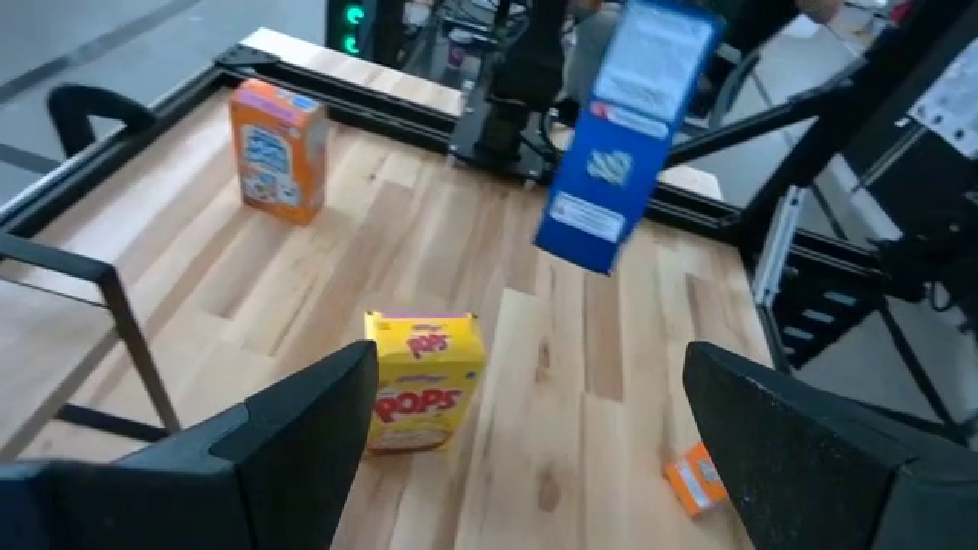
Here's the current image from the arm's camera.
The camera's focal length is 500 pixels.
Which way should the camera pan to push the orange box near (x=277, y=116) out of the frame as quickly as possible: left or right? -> right
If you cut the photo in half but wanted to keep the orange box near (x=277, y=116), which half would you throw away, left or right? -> right
